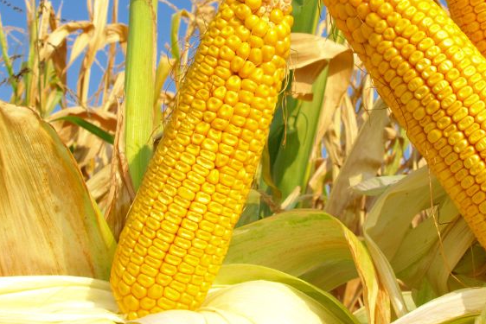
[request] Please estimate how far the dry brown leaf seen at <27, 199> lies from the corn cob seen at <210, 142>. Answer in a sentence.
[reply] They're about 4.4 inches apart.
